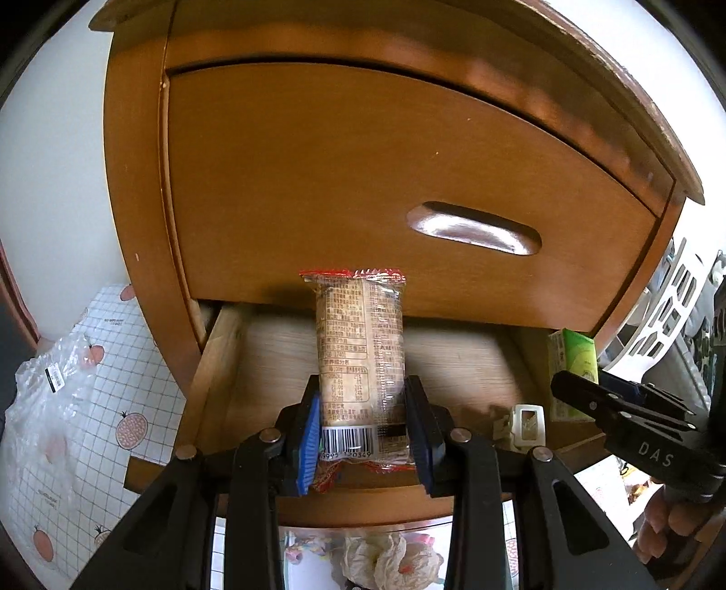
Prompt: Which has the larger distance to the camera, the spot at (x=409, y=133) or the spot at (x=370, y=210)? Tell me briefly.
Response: The spot at (x=370, y=210) lies farther out.

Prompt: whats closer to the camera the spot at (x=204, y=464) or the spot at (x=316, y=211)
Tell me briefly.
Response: The spot at (x=204, y=464) is nearer.

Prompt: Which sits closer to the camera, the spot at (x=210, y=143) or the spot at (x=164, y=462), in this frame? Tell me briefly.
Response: The spot at (x=210, y=143) is closer.

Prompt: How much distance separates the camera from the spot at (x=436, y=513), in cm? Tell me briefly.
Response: 9.5 cm.

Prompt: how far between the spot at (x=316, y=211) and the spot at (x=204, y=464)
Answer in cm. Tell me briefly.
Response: Roughly 12.2 cm in a straight line.

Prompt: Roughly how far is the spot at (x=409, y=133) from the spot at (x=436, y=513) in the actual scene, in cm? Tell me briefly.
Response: 17.2 cm or so.

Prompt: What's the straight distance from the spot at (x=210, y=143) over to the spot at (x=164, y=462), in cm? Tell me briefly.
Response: It comes to 40.3 cm.

